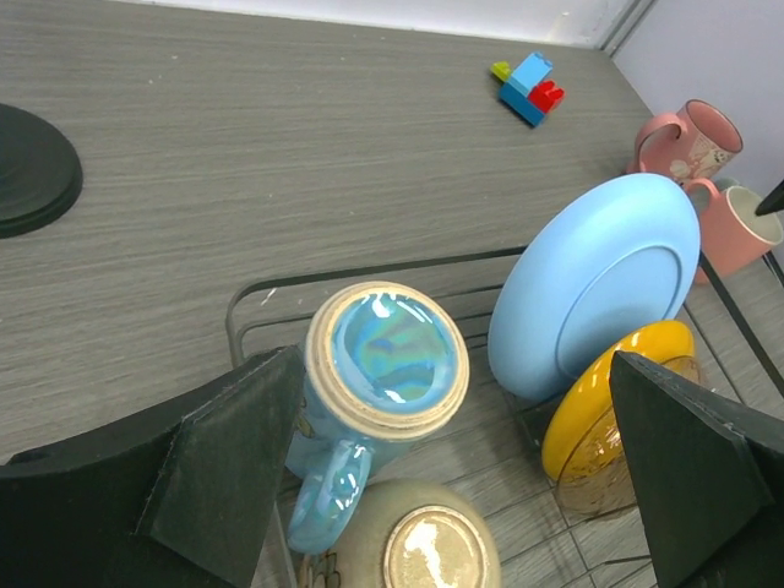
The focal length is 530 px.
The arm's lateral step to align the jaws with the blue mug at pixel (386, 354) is 34mm to the left.
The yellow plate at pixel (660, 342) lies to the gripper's right.
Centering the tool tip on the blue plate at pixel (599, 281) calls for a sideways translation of 93mm to the right.
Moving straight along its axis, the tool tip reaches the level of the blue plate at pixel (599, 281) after 149mm.
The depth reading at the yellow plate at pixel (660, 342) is 358mm.
